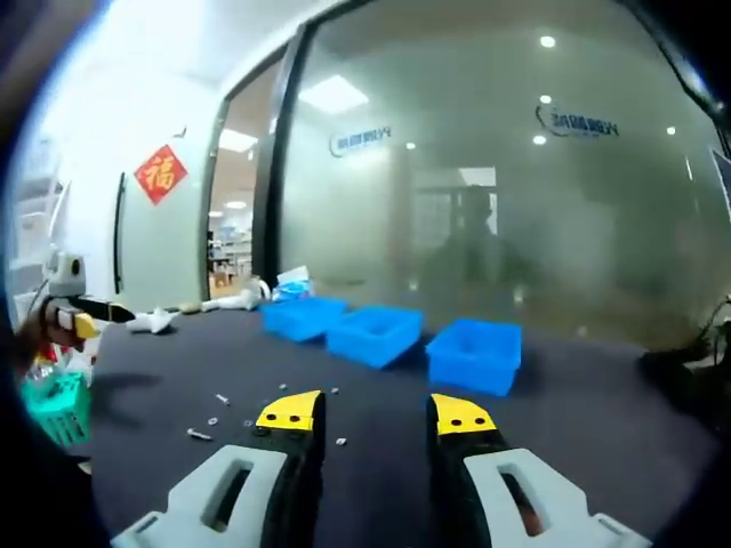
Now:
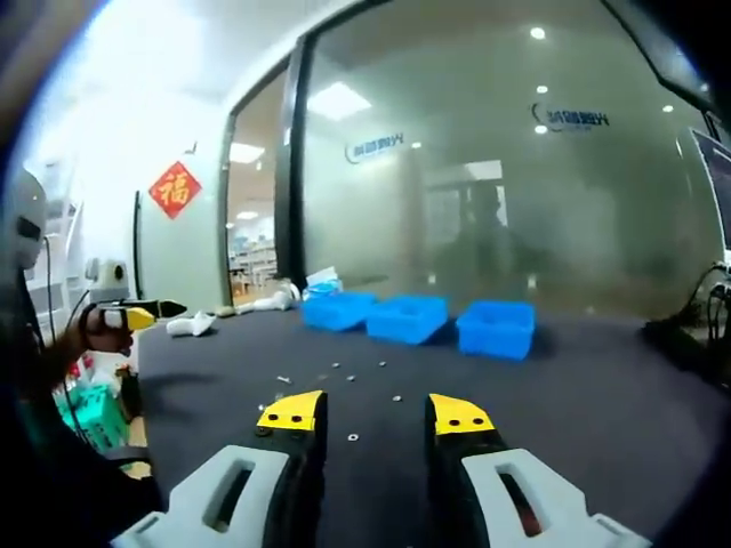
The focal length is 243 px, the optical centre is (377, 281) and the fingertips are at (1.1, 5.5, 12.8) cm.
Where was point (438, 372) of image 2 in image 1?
[402, 402]
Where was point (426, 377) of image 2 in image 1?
[388, 407]
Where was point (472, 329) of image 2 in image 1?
[445, 357]
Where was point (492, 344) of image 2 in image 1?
[469, 377]
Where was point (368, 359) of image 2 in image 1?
[325, 378]
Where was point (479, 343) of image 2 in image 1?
[453, 374]
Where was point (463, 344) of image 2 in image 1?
[433, 374]
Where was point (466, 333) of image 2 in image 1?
[438, 362]
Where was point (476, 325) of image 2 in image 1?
[451, 354]
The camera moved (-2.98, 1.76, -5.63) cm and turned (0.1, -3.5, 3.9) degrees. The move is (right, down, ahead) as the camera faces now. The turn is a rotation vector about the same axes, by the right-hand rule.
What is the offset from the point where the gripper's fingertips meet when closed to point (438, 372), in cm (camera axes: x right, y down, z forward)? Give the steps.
Same point in image 1: (402, 402)
Lens distortion: too large to triangulate
Estimated depth ≈ 29.8 cm
Right of the camera ≈ 8.0 cm
Down from the camera ≈ 12.1 cm
Offset = (right, down, depth) - fingertips = (8.0, 12.1, 29.8) - (1.1, 5.5, 12.8) = (6.9, 6.6, 17.0) cm
Between the fingers? no
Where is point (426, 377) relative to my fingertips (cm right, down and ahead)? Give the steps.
Same point in image 1: (388, 407)
Lens distortion: too large to triangulate
Estimated depth ≈ 29.0 cm
Right of the camera ≈ 6.3 cm
Down from the camera ≈ 12.3 cm
Offset = (right, down, depth) - fingertips = (6.3, 12.3, 29.0) - (1.1, 5.5, 12.8) = (5.2, 6.8, 16.2) cm
Between the fingers? no
